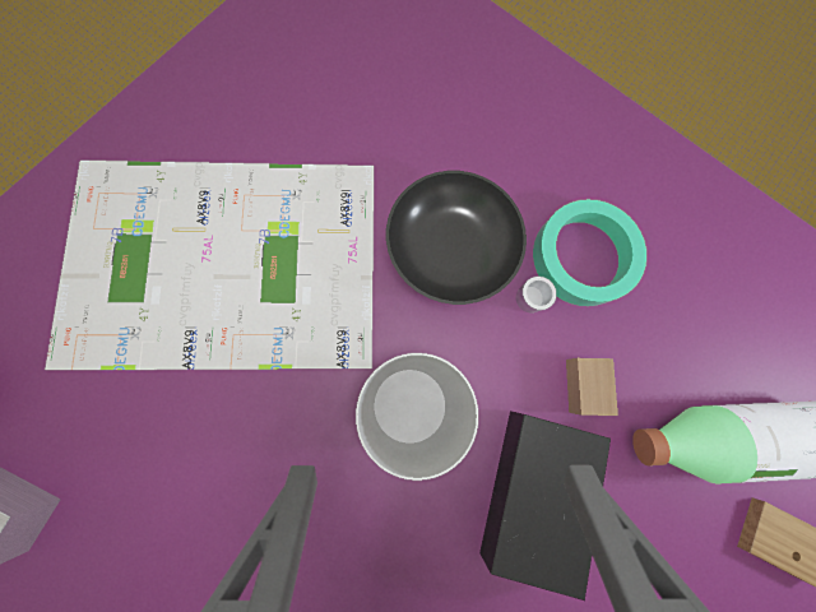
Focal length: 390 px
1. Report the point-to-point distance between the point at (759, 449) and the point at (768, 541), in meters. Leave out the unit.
0.107
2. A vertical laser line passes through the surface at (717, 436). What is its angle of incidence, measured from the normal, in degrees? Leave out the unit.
34
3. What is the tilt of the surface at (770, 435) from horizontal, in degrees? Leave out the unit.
18
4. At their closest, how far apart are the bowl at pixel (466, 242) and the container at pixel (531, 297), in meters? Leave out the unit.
0.015
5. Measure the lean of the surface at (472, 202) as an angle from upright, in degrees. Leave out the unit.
50
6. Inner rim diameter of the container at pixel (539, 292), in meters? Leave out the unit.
0.025
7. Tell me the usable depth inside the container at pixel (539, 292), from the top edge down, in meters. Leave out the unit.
0.022
